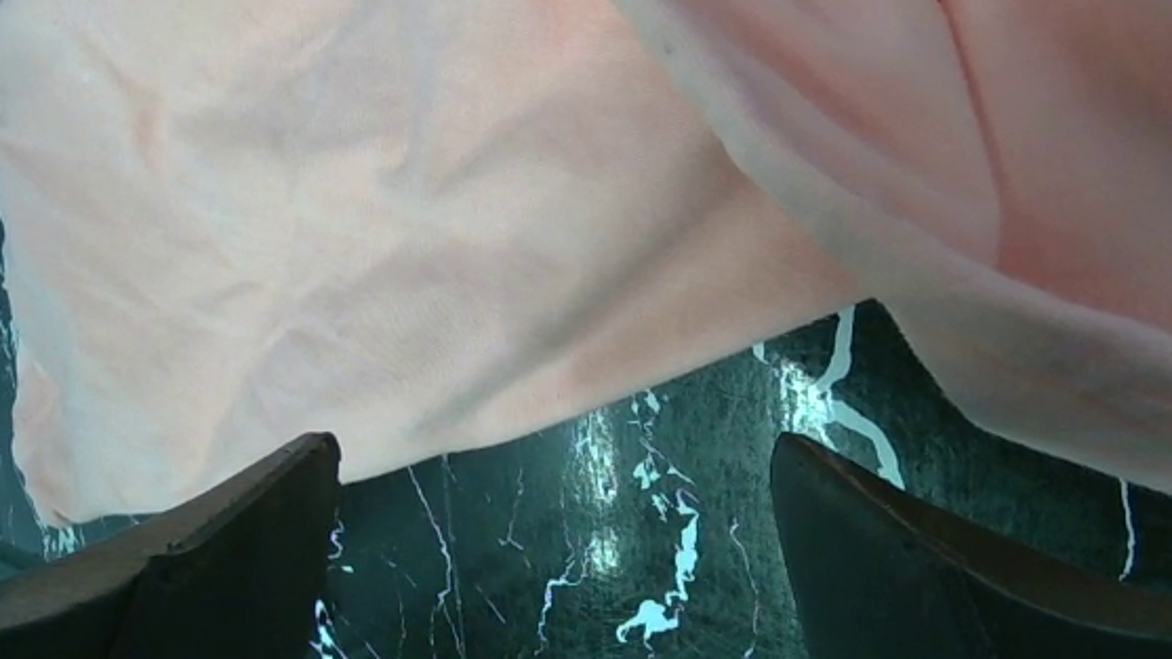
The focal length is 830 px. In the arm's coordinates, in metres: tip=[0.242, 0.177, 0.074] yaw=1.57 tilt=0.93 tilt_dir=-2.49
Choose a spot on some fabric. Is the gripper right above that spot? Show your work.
Fabric: at (411, 144)
Where the gripper would land: (719, 390)
Offset right in the image ≈ -0.077 m
Offset up in the image ≈ 0.059 m
Image right, in the arm's axes = (cos(yaw), sin(yaw)) = (cos(1.57), sin(1.57)) = (0.001, 1.000)
Image up, in the arm's axes = (-sin(yaw), cos(yaw)) = (-1.000, 0.001)
Move = offset right · image right + offset up · image up = -0.077 · (0.001, 1.000) + 0.059 · (-1.000, 0.001) = (-0.059, -0.077) m
New position = tip + move = (0.242, 0.177) + (-0.059, -0.077) = (0.183, 0.100) m
Distance to move = √((-0.059)² + (-0.077)²) = 0.097 m
Lined up (within 0.02 m)? 0.097 ≥ 0.02, so no
